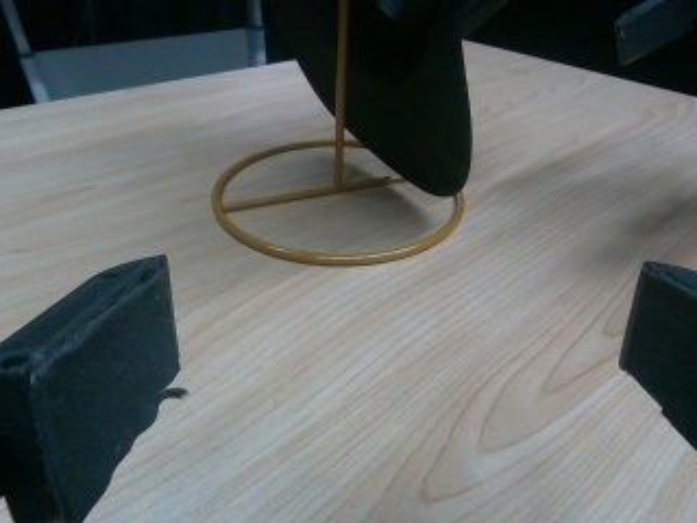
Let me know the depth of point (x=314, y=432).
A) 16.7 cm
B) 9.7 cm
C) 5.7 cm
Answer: A)
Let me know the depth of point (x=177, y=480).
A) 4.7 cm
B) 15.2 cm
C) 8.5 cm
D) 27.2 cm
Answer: B)
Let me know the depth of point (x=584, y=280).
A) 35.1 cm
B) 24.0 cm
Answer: B)
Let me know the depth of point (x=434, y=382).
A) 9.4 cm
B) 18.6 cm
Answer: B)
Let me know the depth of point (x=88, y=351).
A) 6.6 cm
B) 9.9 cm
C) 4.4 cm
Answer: A)
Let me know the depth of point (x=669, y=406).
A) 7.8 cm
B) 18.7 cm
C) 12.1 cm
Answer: A)
